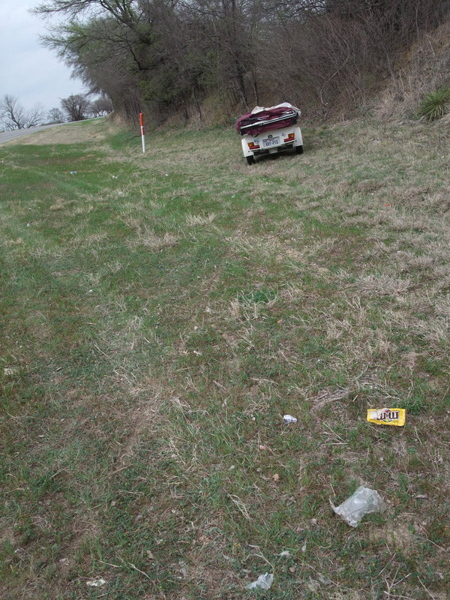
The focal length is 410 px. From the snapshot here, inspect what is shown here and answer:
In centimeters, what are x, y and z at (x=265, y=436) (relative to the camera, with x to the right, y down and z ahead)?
(24, 82, 244)

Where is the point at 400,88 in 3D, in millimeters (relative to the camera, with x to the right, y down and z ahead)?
(4779, -5782, 11109)

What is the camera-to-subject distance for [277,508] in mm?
2025

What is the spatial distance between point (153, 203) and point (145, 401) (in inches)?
222

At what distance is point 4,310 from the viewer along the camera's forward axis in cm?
434

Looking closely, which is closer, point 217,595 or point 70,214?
point 217,595

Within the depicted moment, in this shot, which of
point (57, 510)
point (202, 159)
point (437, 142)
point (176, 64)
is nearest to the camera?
point (57, 510)

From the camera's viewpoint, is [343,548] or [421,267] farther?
[421,267]

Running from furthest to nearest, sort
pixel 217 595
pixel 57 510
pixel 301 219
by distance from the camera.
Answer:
pixel 301 219
pixel 57 510
pixel 217 595

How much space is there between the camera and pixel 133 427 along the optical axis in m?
2.66

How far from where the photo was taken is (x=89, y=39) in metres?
25.5

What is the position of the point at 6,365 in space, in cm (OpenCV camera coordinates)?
(-183, 55, 341)

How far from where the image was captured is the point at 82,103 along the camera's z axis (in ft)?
250

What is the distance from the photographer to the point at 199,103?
24.4m

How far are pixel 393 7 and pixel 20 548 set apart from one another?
14985 millimetres

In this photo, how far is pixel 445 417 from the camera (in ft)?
7.66

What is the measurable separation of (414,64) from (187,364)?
12.1 metres

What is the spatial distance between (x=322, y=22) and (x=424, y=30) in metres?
3.06

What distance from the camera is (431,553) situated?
172 centimetres

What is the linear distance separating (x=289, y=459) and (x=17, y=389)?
2.15 meters

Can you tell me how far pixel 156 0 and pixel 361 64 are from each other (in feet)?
53.2

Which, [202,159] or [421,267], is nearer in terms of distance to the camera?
[421,267]

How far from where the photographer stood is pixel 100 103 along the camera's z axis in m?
71.6
